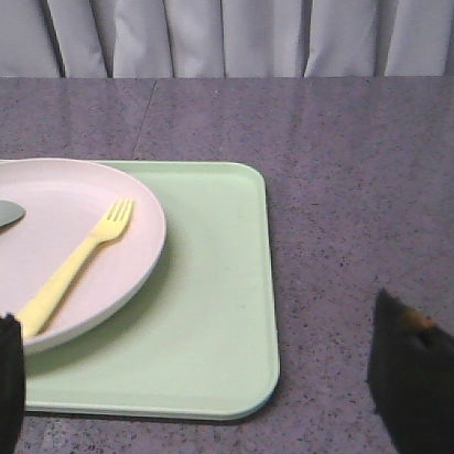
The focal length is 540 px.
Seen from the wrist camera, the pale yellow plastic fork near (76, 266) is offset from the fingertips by 84 millimeters left.
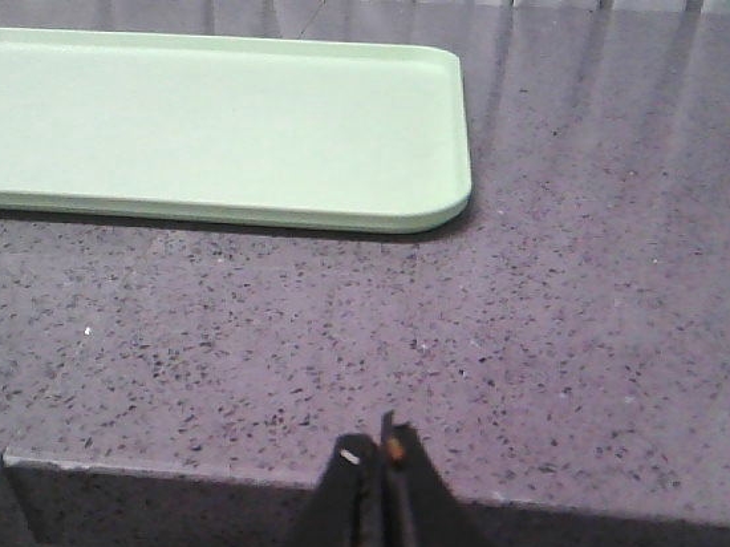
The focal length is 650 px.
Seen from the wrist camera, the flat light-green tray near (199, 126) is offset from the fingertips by 99 millimeters left.
